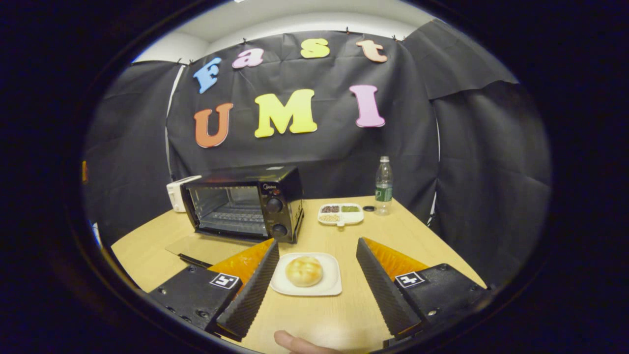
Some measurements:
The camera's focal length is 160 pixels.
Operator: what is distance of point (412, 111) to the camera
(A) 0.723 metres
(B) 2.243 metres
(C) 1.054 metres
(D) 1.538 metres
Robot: A
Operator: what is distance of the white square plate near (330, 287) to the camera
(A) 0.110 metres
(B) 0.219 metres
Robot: B
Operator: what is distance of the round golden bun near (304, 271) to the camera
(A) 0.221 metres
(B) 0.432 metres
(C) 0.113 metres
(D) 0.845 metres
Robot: A
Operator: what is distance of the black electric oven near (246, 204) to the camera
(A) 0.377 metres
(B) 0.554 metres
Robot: B
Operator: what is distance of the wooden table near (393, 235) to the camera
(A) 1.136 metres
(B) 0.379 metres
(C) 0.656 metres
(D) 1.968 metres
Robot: B
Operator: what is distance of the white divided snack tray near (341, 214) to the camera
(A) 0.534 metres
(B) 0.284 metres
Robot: A
